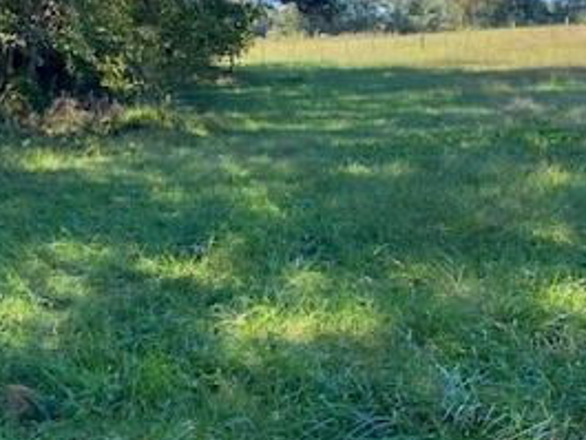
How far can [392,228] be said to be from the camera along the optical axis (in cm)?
489

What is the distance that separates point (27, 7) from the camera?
1106 cm

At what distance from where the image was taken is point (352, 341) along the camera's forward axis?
3.30 m

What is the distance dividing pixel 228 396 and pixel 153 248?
2.05m

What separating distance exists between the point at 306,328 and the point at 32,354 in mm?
1063

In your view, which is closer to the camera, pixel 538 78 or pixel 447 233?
pixel 447 233

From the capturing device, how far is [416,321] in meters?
3.43

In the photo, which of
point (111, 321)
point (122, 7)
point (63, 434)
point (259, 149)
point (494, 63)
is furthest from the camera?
point (494, 63)

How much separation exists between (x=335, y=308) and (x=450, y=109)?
8.46 m

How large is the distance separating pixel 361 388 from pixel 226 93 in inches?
531

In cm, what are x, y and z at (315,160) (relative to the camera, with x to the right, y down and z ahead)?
(21, -56, 747)

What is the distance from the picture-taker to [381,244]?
4625mm

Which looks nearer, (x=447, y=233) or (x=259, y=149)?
(x=447, y=233)

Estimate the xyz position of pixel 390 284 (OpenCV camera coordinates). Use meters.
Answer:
(0.47, 0.29, 3.94)

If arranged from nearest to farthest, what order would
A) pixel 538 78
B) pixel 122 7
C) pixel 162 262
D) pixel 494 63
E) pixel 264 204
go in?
pixel 162 262
pixel 264 204
pixel 122 7
pixel 538 78
pixel 494 63

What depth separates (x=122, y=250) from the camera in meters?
4.76

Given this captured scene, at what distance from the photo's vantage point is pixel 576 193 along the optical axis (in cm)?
553

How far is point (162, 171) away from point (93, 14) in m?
4.39

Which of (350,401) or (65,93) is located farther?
(65,93)

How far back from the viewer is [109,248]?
4.81 metres

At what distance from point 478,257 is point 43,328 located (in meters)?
2.17

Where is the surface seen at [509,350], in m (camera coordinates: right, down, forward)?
(0.81, 0.48, 3.11)

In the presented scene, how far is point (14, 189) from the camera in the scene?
21.7ft
